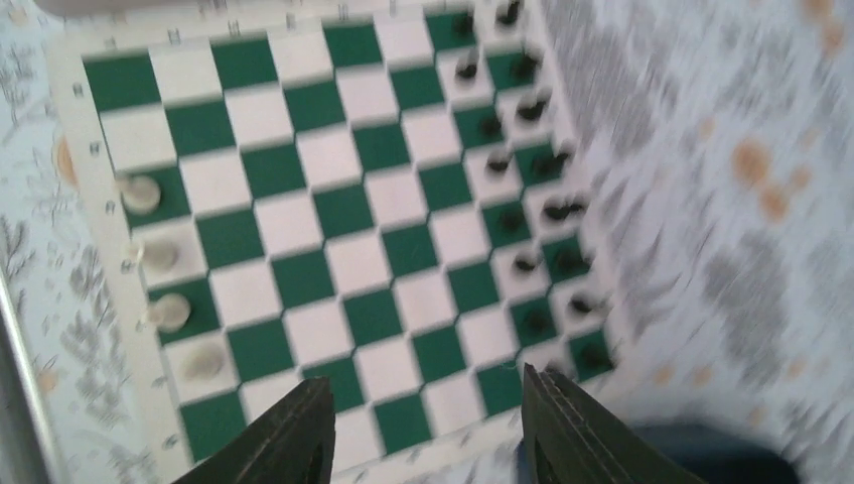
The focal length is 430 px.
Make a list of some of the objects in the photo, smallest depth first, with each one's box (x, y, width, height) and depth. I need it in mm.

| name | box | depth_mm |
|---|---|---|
| white chess pawn | [141, 293, 50, 40] | 260 |
| white chess pawn | [116, 175, 45, 40] | 263 |
| white chess pawn | [125, 240, 53, 32] | 266 |
| white chess pawn | [182, 344, 43, 36] | 267 |
| dark blue object | [517, 424, 284, 60] | 283 |
| green and white chessboard | [50, 0, 568, 483] | 283 |
| black chess piece | [524, 309, 28, 24] | 314 |
| black chess piece | [514, 254, 26, 19] | 316 |
| black chess piece | [486, 152, 24, 22] | 316 |
| black chess piece | [499, 209, 26, 24] | 316 |
| black chess piece | [478, 115, 25, 23] | 319 |
| black chess piece | [453, 11, 21, 26] | 319 |
| black chess piece | [554, 248, 35, 25] | 322 |
| black chess piece | [579, 345, 34, 25] | 322 |
| black chess piece | [568, 293, 27, 22] | 324 |
| black chess piece | [517, 95, 34, 27] | 325 |
| black chess piece | [531, 151, 39, 26] | 326 |
| black chess piece | [511, 51, 31, 31] | 327 |

